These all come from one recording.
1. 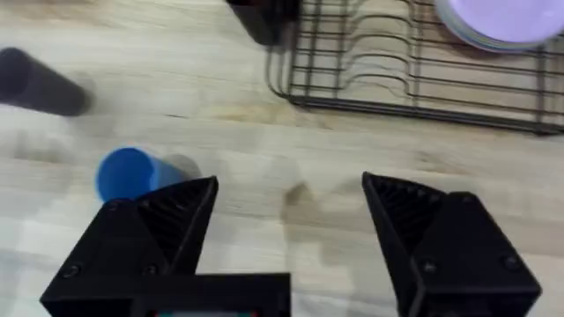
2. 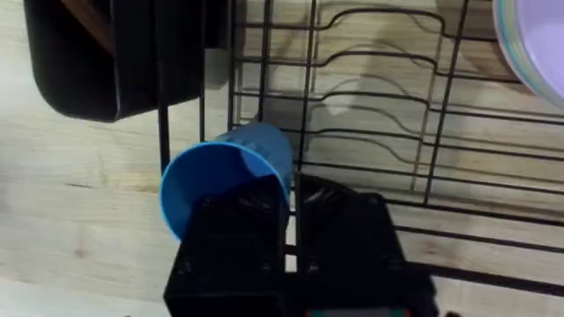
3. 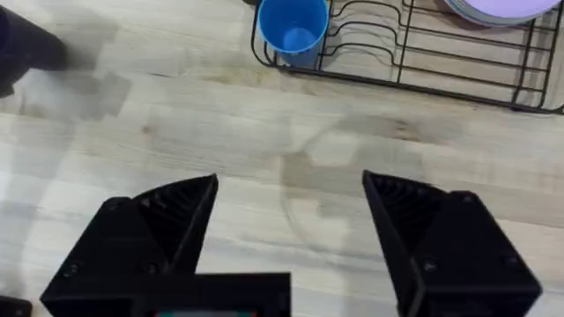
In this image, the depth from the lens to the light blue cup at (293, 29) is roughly 44.4cm.
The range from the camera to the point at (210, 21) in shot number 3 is 47.8cm.
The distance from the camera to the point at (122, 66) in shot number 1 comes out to 50.9cm.
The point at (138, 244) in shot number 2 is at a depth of 35.2cm.
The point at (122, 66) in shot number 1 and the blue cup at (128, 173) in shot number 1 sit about 19.5cm from each other.
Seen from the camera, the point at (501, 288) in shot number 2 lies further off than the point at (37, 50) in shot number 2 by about 13.1cm.
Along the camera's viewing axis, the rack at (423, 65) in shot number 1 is 45.9cm out.
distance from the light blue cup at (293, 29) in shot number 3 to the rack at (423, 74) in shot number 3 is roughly 19.4cm
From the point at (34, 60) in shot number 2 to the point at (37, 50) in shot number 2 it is 0.5cm.
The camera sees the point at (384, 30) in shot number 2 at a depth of 25.9cm.
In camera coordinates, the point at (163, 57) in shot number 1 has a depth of 50.4cm.
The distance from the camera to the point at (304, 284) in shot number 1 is 43.4cm.
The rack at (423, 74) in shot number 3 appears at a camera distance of 45.5cm.
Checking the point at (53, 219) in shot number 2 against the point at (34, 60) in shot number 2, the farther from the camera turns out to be the point at (53, 219) in shot number 2.
